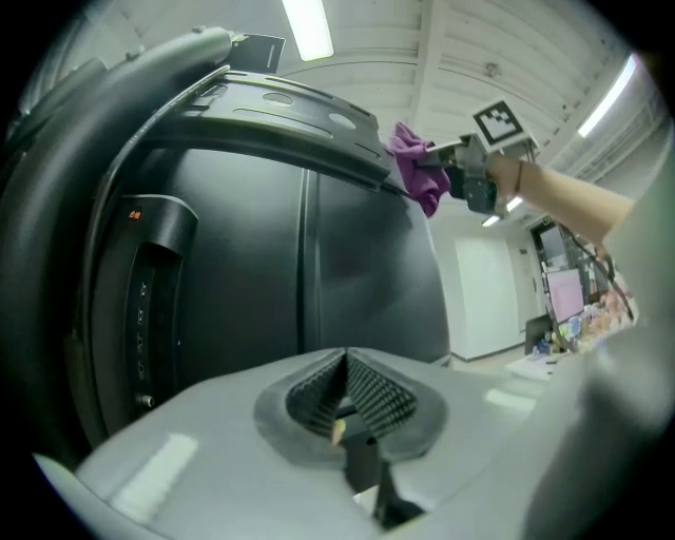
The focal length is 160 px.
point (412, 357) z distance from camera (cm) ... 20
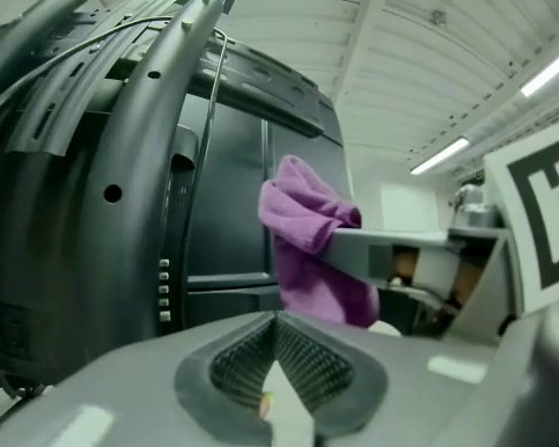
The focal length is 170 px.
point (307, 65) z distance from camera (cm) ... 136
